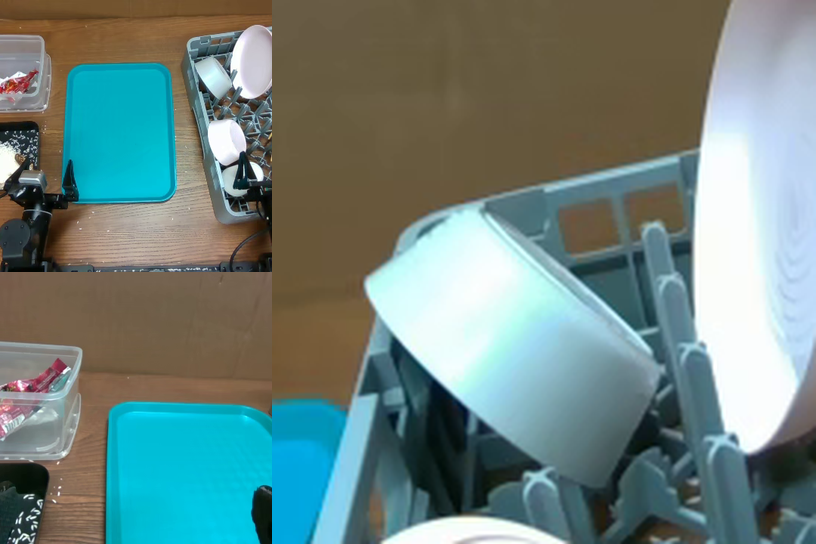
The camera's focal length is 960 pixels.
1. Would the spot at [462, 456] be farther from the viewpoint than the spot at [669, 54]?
Nope
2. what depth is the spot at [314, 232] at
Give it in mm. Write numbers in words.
Six hundred fifty-four millimetres
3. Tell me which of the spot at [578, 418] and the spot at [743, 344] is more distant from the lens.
The spot at [743, 344]
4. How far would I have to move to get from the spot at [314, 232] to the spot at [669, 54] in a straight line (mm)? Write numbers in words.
Two hundred sixty-five millimetres
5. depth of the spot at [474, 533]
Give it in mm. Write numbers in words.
Two hundred ten millimetres
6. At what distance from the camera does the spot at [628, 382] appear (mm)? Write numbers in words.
Three hundred thirty-one millimetres
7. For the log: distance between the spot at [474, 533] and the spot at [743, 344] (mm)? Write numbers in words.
One hundred eighty-seven millimetres
